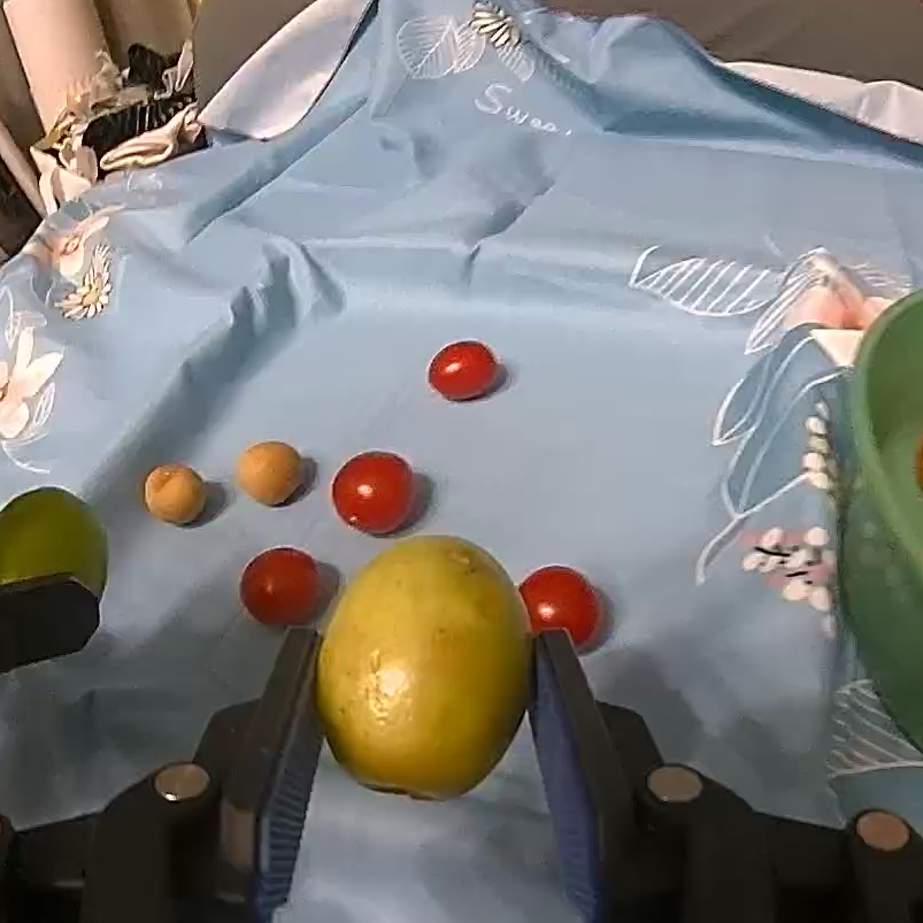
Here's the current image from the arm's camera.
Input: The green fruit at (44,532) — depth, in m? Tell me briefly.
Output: The green fruit at (44,532) sits 0.144 m from the camera.
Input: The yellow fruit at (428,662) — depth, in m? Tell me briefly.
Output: The yellow fruit at (428,662) sits 0.098 m from the camera.
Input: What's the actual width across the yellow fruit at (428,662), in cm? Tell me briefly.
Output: The width of the yellow fruit at (428,662) is 3.2 cm.
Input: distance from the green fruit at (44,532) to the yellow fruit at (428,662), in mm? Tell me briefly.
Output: distance from the green fruit at (44,532) to the yellow fruit at (428,662) is roughly 101 mm
